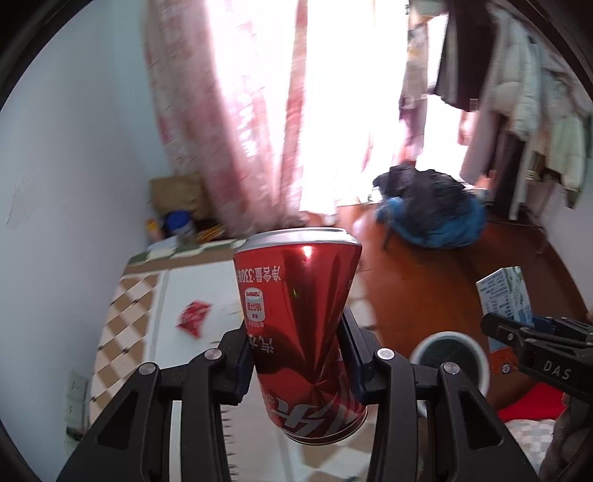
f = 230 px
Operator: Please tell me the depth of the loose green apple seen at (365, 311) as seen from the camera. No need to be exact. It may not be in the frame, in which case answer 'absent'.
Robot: absent
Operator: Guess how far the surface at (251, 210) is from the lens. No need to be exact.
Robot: About 105 centimetres
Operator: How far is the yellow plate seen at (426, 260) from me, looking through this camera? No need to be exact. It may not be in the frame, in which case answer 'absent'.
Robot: absent
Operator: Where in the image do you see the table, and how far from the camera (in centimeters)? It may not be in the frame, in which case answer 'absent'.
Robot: (159, 297), 40 centimetres
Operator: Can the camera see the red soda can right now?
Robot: Yes
